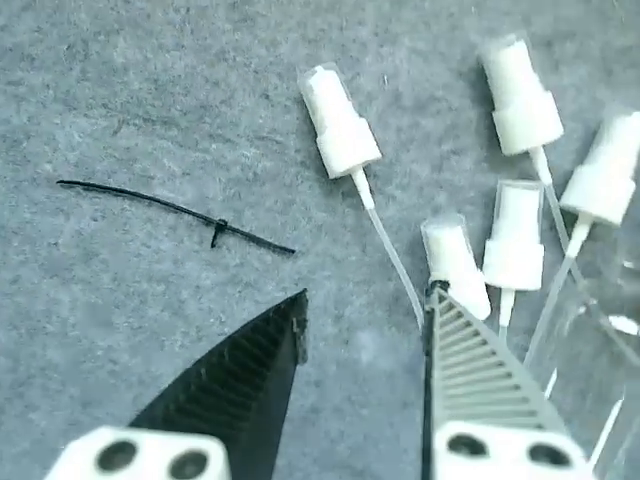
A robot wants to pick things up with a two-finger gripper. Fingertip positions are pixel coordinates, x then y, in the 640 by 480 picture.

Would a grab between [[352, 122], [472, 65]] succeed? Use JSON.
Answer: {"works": false, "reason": "finger_hits_object"}

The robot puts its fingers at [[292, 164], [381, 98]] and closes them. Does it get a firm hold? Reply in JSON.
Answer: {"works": true}

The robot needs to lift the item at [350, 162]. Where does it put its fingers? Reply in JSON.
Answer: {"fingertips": [[294, 163], [391, 114]]}

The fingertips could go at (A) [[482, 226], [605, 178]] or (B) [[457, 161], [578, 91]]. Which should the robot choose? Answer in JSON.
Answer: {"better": "B", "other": "misses"}

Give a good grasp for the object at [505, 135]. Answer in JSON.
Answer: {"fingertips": [[458, 119], [559, 78]]}

